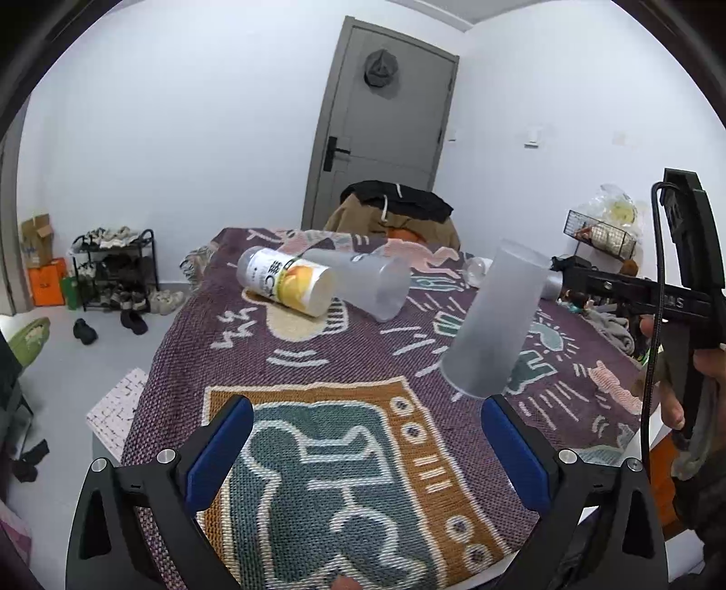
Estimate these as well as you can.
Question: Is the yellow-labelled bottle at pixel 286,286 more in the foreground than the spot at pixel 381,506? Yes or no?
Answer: No.

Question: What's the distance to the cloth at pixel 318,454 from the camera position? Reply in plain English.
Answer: 17.6 cm or so.

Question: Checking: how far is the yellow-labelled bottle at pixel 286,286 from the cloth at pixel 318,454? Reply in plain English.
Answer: 19.9 cm

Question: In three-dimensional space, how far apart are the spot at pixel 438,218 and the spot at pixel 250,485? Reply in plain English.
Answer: The distance is about 121.5 cm.

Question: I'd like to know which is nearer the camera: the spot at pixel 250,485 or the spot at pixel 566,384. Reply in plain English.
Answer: The spot at pixel 250,485 is the nearer one.

